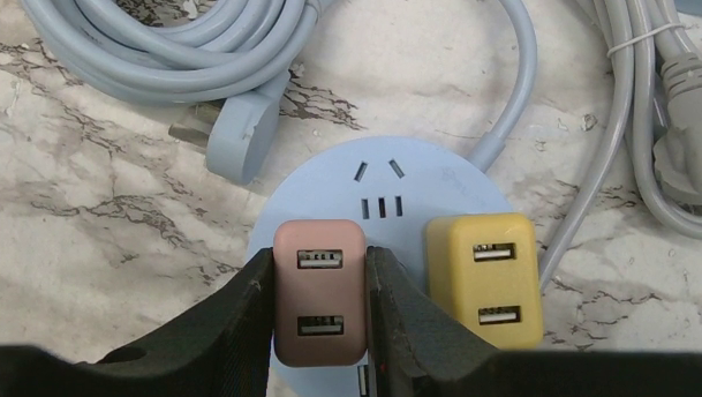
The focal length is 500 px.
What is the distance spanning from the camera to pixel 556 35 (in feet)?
0.74

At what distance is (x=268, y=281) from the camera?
0.398ft

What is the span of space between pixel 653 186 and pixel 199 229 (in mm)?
188

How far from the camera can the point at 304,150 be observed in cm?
21.7

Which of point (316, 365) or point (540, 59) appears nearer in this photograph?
point (316, 365)

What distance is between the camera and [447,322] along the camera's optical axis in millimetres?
91

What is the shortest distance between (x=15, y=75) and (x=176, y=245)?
0.10 metres

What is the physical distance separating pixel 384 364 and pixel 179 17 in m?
0.19

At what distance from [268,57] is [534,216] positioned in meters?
0.13

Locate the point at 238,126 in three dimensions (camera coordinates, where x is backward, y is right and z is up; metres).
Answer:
(-0.182, -0.041, 0.026)

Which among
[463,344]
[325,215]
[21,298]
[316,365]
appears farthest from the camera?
[21,298]

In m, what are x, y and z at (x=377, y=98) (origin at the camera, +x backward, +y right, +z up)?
(-0.220, 0.012, 0.044)

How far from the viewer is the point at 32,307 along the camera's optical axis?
209 millimetres

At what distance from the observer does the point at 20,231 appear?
211mm

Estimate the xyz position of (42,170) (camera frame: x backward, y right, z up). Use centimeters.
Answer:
(-21.3, -13.3, 1.2)

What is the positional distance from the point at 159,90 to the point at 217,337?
0.374 ft

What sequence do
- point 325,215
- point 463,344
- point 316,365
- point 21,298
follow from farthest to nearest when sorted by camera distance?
point 21,298
point 325,215
point 316,365
point 463,344

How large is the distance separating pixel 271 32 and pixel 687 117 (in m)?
0.15

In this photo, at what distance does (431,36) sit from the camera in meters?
0.22

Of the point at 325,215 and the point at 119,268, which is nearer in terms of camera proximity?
the point at 325,215

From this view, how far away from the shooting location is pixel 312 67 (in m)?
0.22

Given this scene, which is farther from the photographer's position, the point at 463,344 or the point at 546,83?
the point at 546,83

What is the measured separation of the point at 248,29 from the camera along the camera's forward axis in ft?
0.60
